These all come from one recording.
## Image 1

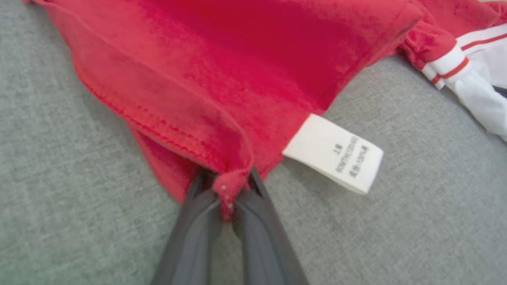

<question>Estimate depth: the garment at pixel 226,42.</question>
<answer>12.0cm.</answer>
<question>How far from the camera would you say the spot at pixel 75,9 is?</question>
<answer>9.9cm.</answer>
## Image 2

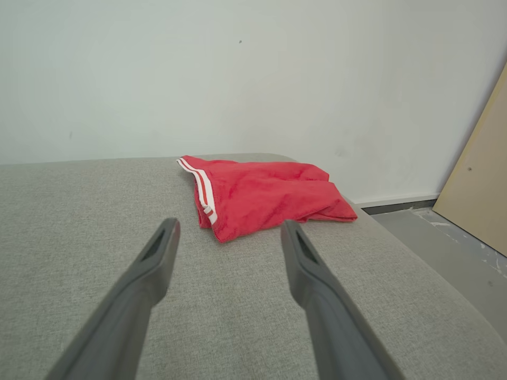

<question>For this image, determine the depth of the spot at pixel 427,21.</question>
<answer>72.6cm.</answer>
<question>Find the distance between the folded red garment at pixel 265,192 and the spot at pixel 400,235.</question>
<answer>83.9cm.</answer>
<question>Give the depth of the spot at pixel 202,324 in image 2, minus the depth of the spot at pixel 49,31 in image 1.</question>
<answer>9.6cm.</answer>
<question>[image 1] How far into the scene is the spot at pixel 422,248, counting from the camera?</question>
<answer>12.2cm.</answer>
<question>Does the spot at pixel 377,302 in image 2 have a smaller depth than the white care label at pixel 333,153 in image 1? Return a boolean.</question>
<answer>False</answer>
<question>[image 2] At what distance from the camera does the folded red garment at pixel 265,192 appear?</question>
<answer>31.5cm.</answer>
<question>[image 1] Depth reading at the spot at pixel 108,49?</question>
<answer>9.0cm.</answer>
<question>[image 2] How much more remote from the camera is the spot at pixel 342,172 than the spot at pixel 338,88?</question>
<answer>16.9cm.</answer>
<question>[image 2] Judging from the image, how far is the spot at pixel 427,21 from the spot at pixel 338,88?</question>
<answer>30.4cm.</answer>
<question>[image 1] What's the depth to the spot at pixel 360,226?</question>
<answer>11.5cm.</answer>
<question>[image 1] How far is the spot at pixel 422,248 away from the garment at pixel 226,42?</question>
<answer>11.3cm.</answer>
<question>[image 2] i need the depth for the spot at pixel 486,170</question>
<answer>98.6cm.</answer>
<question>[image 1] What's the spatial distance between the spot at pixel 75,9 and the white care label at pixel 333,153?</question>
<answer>11.1cm.</answer>
